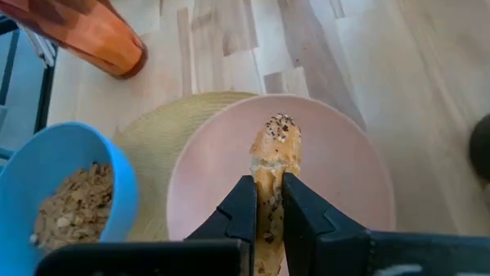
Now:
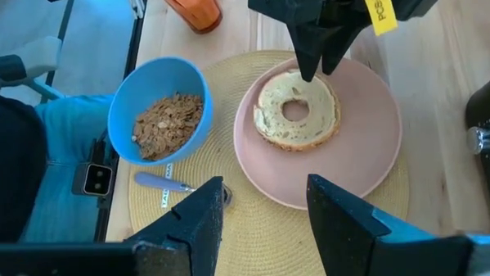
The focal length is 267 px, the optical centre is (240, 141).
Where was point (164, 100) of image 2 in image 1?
[79, 174]
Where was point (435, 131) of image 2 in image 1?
[435, 182]
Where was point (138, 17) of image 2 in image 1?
[48, 66]
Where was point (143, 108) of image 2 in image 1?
[50, 190]
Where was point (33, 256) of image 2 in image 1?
on the gripper
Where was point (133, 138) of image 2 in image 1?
[32, 238]
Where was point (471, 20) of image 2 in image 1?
[447, 31]
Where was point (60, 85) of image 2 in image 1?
[7, 139]
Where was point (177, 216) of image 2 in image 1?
on the gripper
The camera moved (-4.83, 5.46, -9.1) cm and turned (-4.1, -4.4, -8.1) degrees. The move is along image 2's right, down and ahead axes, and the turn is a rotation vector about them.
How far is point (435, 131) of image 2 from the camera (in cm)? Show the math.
Match in image 1: (435, 182)
Lens distortion: small
Corrected for the turn = (435, 182) rotated by (4.1, 4.4, 8.1) degrees = (459, 194)
Disparity in y = 194 − 131 = 63 px
Pixels from centre = 194 − 141 = 53 px
Depth = (focal length × move down − pixels from centre × move ahead) ÷ disparity = (267 × 5.46 − 53 × (-9.1)) ÷ 63 = (1457.82 − (-482.3)) ÷ 63 = 1940.12 ÷ 63 = 30.8 cm
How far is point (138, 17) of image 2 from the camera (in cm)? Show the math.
Match in image 1: (48, 66)
Lens distortion: small
Corrected for the turn = (48, 66) rotated by (4.1, 4.4, 8.1) degrees = (86, 25)
Disparity in x = 86 − 138 = -52 px
Pixels from centre = 86 − 240 = -154 px
Depth = (focal length × move right − pixels from centre × move ahead) ÷ disparity = (267 × (-4.83) − (-154) × (-9.1)) ÷ (-52) = (-1289.61 − 1401.4) ÷ (-52) = -2691.01 ÷ (-52) = 51.8 cm
